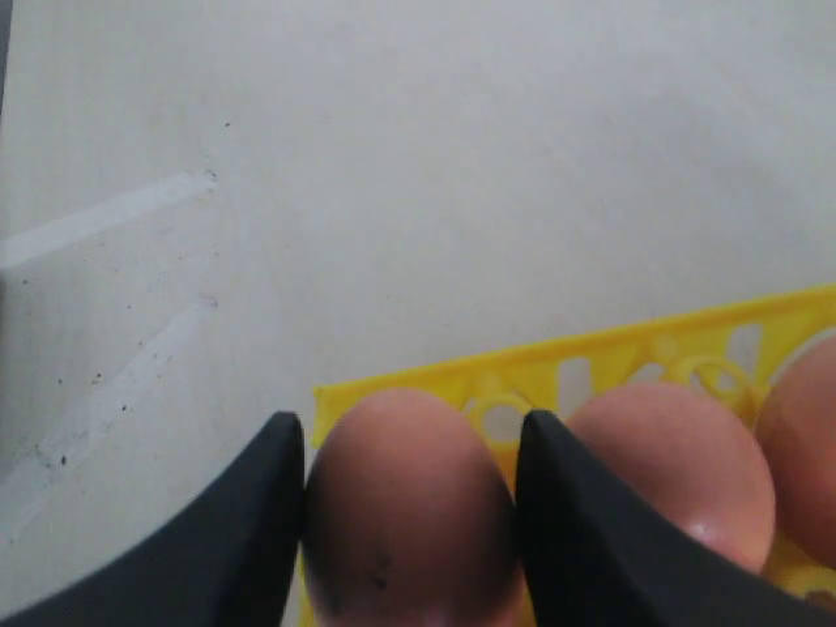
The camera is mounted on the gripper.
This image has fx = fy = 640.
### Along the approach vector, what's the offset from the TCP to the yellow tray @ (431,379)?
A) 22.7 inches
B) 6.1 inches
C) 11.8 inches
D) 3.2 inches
D

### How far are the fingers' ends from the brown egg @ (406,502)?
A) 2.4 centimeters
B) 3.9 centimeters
A

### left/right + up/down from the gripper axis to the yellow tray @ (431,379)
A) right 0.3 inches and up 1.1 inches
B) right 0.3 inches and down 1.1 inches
B

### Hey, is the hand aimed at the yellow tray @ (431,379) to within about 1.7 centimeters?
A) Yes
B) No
B

